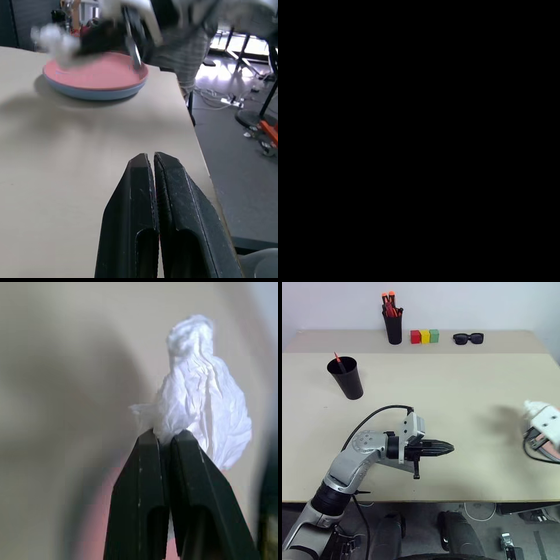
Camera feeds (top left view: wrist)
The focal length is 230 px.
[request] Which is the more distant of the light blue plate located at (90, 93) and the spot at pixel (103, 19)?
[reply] the light blue plate located at (90, 93)
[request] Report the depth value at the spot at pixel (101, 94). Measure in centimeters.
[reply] 36.2 centimetres
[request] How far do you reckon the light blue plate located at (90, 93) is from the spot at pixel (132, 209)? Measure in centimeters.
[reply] 31.9 centimetres
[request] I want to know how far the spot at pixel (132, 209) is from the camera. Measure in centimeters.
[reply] 6.1 centimetres
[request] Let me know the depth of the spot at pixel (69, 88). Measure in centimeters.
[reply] 35.7 centimetres
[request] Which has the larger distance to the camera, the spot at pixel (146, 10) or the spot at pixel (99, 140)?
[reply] the spot at pixel (99, 140)
